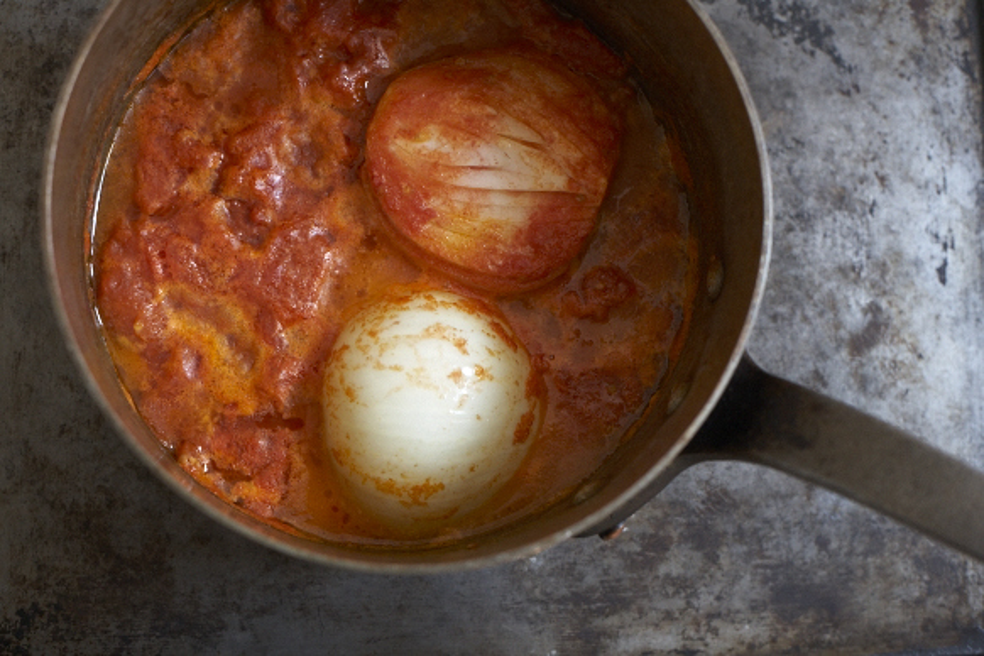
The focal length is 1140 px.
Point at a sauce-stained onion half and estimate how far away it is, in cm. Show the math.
Location: (494, 164)
Opposite edges: (372, 124), (599, 202)
Span in the image = √((599 - 372)² + (202 - 124)²) = 240 px
Actual span ≈ 7.2 cm
Depth = focal length · actual span / span in the image = 1140 · 7.2 / 240 = 34.2 cm
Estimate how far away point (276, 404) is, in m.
0.332
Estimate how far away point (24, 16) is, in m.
0.374
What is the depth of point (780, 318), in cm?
38.5
